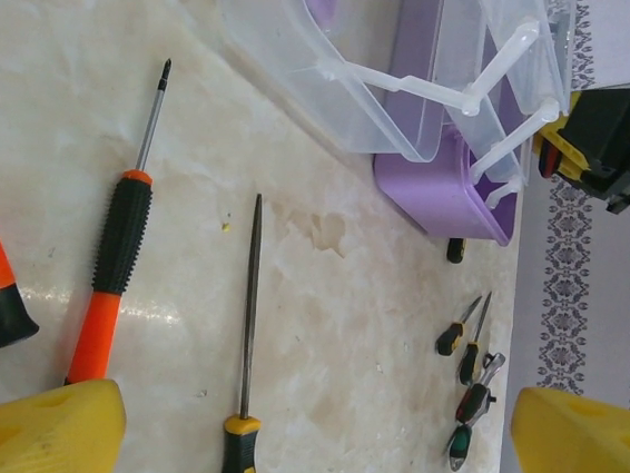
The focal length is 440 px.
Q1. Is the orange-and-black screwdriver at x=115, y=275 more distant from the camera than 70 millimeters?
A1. yes

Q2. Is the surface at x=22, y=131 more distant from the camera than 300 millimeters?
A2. no

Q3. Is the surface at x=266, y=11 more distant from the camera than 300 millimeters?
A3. no

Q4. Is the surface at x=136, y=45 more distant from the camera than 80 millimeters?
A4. yes

